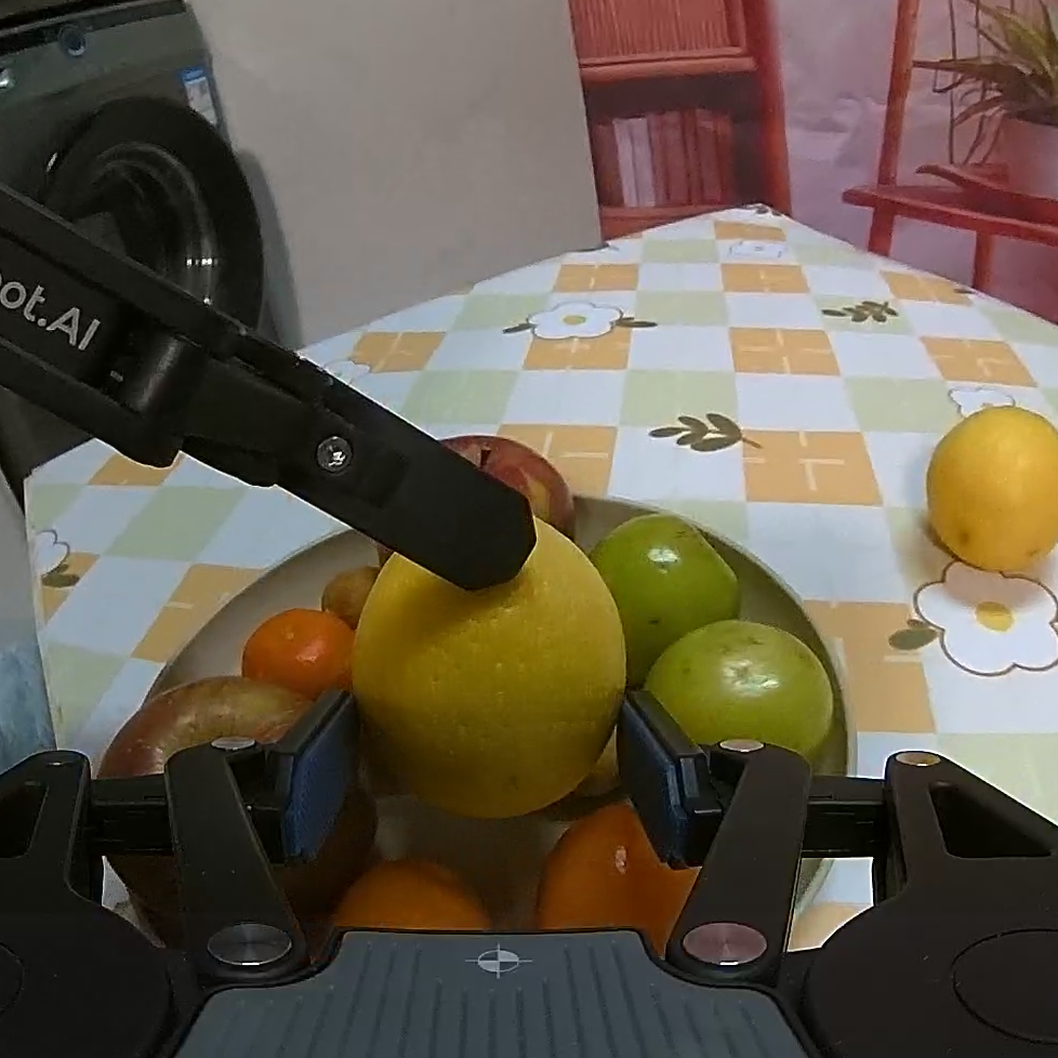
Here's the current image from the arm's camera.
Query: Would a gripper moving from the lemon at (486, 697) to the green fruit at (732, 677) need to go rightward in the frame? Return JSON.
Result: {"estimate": "yes"}
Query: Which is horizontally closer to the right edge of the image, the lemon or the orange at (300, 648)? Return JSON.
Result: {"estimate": "the lemon"}
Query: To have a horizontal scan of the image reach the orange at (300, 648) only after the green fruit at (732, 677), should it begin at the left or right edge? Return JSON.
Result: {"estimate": "right"}
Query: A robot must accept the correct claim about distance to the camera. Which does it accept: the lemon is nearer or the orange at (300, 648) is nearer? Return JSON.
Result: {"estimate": "the lemon is nearer"}
